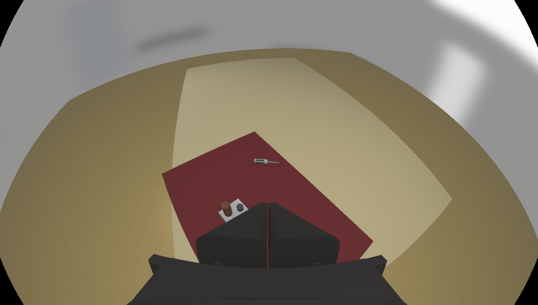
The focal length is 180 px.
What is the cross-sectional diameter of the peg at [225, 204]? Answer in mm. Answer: 20 millimetres.
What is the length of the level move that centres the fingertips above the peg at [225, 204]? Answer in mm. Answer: 146 millimetres.
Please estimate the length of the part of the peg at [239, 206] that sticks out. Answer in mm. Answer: 11 millimetres.
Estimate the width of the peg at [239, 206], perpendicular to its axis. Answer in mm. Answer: 16 millimetres.
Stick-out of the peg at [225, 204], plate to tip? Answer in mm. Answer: 41 millimetres.
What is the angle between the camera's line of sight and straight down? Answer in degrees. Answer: 46°.
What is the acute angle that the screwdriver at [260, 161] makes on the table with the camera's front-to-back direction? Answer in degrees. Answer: 87°.
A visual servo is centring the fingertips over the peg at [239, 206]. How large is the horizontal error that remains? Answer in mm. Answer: 144 millimetres.
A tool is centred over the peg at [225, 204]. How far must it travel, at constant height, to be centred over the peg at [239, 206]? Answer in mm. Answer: 31 millimetres.
